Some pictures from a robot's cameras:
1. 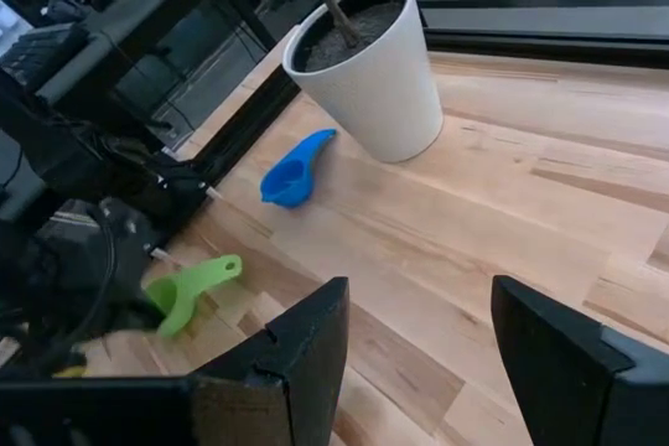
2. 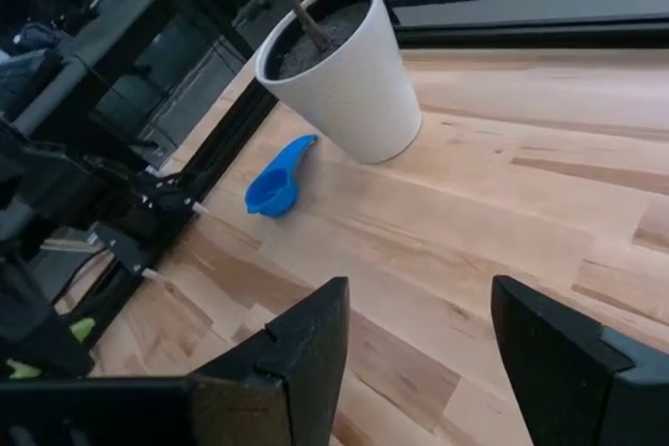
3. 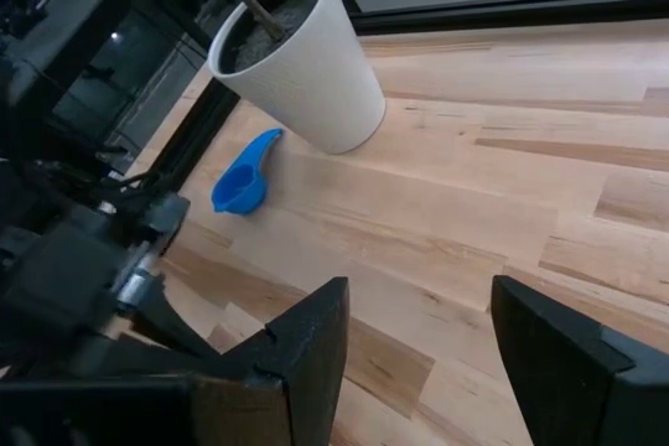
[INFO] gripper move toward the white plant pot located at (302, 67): left by 0.079 meters / up by 0.061 meters / forward by 0.256 meters
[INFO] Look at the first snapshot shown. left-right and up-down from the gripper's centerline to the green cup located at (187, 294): left by 0.224 meters / down by 0.166 meters
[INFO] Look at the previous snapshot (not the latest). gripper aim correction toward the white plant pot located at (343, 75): left by 0.046 meters / up by 0.055 meters
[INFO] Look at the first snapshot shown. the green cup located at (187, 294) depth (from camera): 0.431 meters
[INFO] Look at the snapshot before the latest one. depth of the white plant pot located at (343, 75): 0.330 meters
